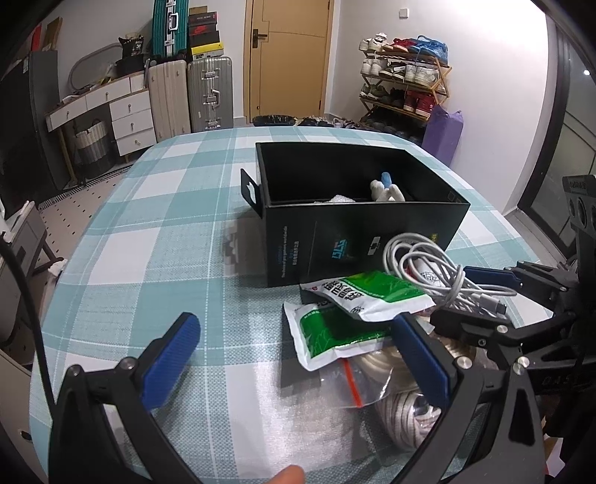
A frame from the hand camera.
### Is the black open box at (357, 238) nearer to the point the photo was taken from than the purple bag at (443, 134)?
Yes.

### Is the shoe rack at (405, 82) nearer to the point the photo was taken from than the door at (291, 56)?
Yes.

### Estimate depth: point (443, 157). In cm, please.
114.7 cm.

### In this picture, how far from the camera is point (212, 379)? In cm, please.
12.0 cm.

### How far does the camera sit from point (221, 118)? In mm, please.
1563 mm.

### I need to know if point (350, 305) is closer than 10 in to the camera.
Yes.

